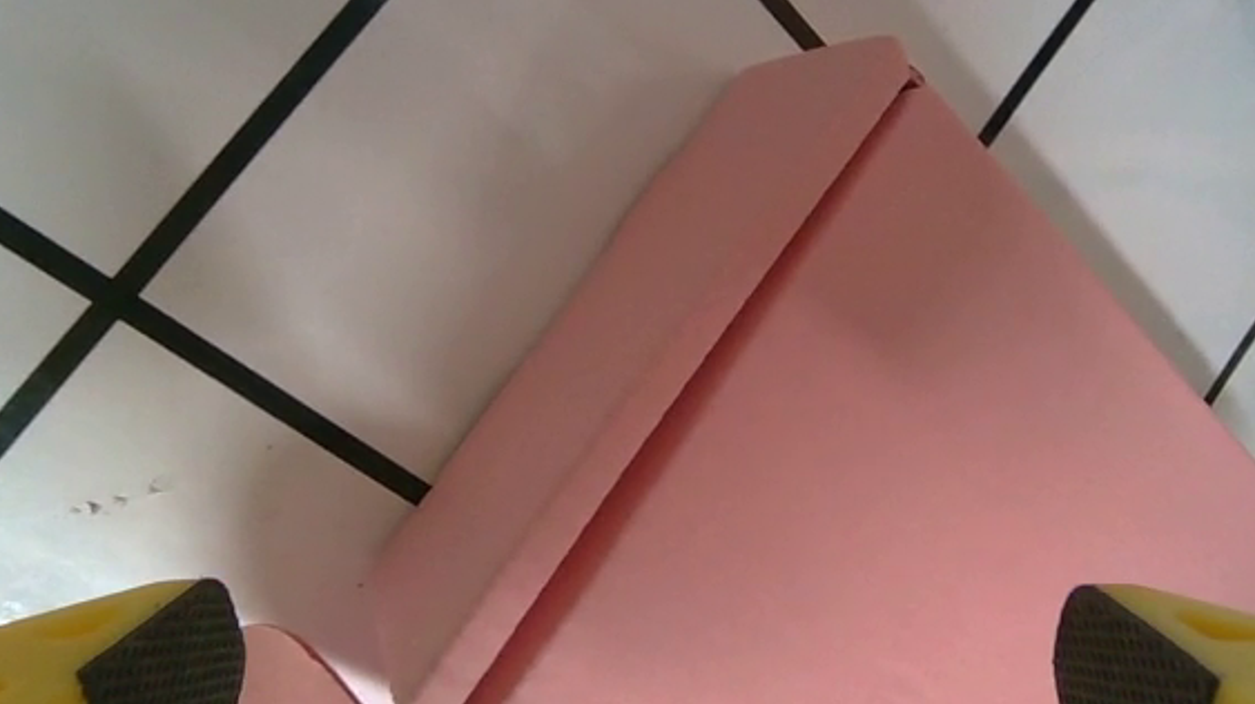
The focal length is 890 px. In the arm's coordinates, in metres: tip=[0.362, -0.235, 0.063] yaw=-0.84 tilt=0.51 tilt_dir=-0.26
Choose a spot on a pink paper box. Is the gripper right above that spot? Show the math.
Pink paper box: at (736, 575)
Going straight down, the gripper lands at: (602, 571)
Gap right in the picture ≈ 0.017 m
Gap up in the picture ≈ -0.003 m
Picture right, in the arm's axes = (cos(yaw), sin(yaw)) = (cos(-0.84), sin(-0.84)) = (0.667, -0.745)
Picture up, in the arm's axes = (-sin(yaw), cos(yaw)) = (0.745, 0.667)
Move = gap right × picture right + gap up × picture up = 0.017 × (0.667, -0.745) + (-0.003) × (0.745, 0.667) = (0.009, -0.015) m
Goal = tip + move = (0.362, -0.235) + (0.009, -0.015) = (0.371, -0.250) m
Length of the move = √(0.009² + (-0.015)²) = 0.017 m
Lined up (within 0.02 m)? 0.017 < 0.02, so yes
